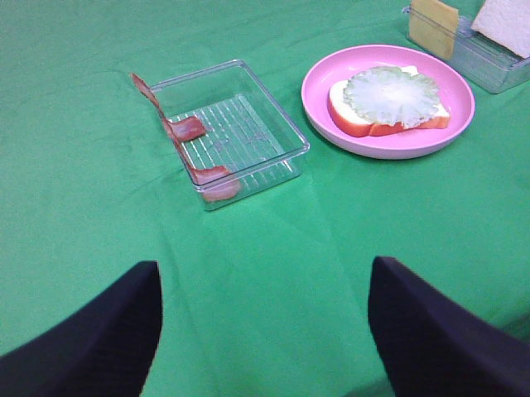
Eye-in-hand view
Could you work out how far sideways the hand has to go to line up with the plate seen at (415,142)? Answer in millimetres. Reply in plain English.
The arm's lateral step to align the jaws with the plate seen at (415,142) is 187 millimetres to the right.
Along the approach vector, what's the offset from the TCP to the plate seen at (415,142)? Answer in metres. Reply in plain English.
Moving straight along its axis, the tool tip reaches the level of the plate seen at (415,142) after 0.372 metres.
